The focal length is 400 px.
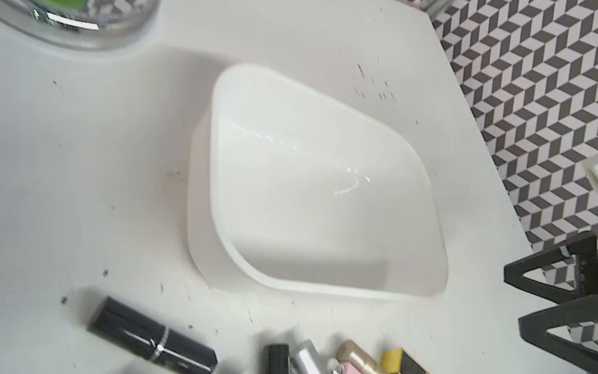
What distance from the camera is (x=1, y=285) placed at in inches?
8.77

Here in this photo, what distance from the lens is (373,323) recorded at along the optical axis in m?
0.390

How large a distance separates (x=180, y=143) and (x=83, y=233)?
100 mm

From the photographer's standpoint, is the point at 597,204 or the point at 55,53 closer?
the point at 55,53

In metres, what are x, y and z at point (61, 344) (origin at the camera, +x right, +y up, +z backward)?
(-0.134, -0.084, -0.230)

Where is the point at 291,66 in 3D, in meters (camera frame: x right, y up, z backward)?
(-0.006, 0.133, -0.471)

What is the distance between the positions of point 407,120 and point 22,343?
511mm

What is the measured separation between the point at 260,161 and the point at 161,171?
98mm

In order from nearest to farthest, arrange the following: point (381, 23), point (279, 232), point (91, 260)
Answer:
point (91, 260)
point (279, 232)
point (381, 23)

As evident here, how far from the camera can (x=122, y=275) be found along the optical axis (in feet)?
0.863

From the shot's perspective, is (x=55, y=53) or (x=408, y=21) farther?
(x=408, y=21)

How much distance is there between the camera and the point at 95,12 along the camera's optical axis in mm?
306

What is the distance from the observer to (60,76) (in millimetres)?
287

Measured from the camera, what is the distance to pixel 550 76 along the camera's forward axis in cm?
70.3

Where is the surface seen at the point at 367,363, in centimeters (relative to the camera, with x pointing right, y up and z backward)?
(5.9, -14.1, -34.5)

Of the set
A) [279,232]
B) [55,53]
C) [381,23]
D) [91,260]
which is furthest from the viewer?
[381,23]

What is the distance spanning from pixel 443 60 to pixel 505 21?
0.135 metres

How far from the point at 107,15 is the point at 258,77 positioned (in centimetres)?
12.6

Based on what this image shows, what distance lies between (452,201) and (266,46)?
0.333 metres

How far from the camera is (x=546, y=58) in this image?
2.310 feet

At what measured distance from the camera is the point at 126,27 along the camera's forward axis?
321mm

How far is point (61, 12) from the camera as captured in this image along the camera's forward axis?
0.945 feet

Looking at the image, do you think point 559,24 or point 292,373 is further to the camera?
point 559,24
